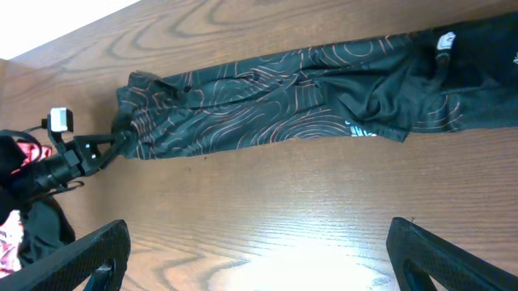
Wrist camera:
To centre the white logo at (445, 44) in the photo, should the white logo be slid left or right, as seen from the camera? Answer: Left.
To get the white logo more centred, should the arm rotate the camera a bit left? Answer: No.
